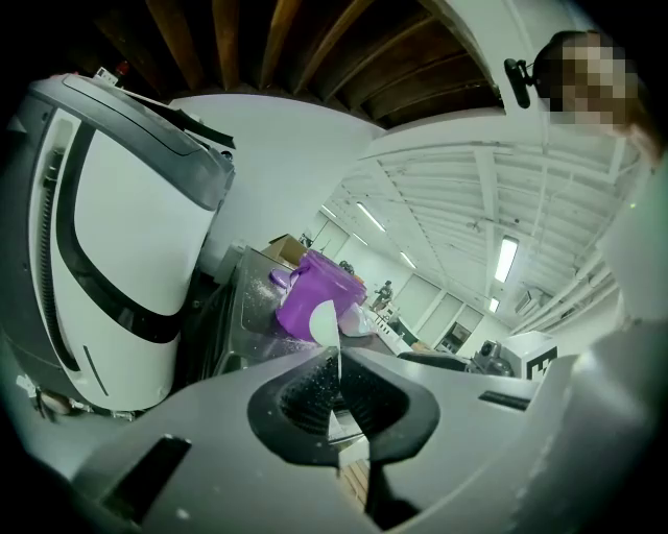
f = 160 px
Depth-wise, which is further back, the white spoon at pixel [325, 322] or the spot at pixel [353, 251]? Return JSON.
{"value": "spot at pixel [353, 251]"}
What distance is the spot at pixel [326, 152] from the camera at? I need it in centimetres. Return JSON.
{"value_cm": 134}
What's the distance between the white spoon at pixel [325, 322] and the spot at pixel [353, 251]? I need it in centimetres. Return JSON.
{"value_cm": 547}
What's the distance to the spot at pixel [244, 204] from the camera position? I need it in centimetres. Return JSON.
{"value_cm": 125}
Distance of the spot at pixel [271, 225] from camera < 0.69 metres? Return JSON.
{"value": false}
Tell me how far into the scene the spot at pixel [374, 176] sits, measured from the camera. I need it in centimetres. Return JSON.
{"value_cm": 253}
